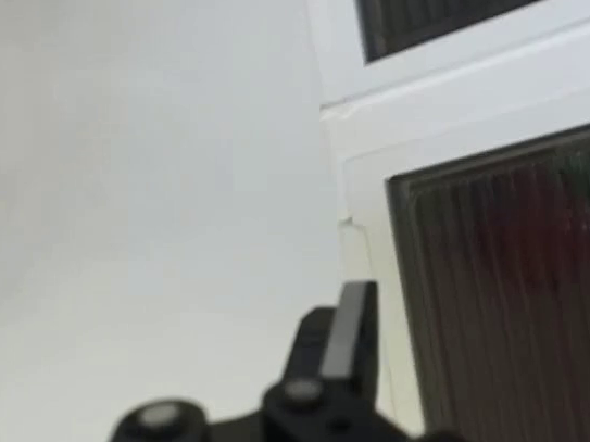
Q1. How far off is point (521, 277) from whoever took this picture?
[A] 376 mm
[B] 178 mm
A1. A

Q2. Give me the range from the camera to point (348, 214).
[A] 643 mm
[B] 439 mm
A2. B

Q3. i need the depth for point (485, 232)
[A] 835 mm
[B] 570 mm
[C] 265 mm
[D] 389 mm
A3. D

